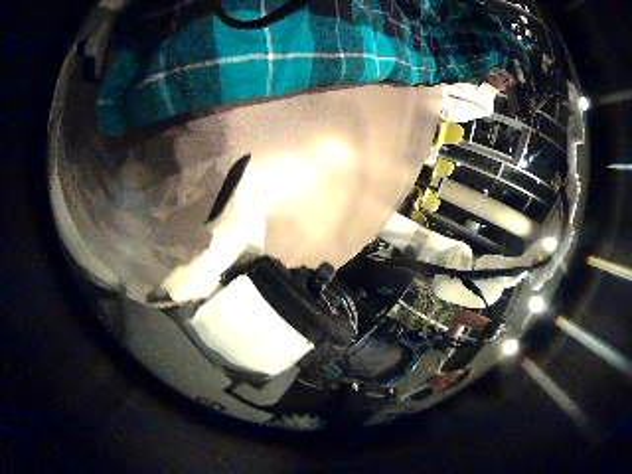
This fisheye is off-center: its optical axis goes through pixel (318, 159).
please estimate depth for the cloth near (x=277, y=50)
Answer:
5.2 cm.
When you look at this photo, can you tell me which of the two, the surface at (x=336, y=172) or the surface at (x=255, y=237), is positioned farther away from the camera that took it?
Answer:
The surface at (x=336, y=172).
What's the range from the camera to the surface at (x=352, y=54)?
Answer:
7.6 cm.
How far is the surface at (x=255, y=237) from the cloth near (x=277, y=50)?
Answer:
12.1 cm.
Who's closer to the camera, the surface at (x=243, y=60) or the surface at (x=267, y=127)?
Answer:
The surface at (x=243, y=60).
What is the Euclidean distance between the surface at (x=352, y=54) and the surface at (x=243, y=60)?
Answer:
6.3 cm.
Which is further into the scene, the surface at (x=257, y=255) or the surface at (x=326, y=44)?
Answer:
The surface at (x=257, y=255).
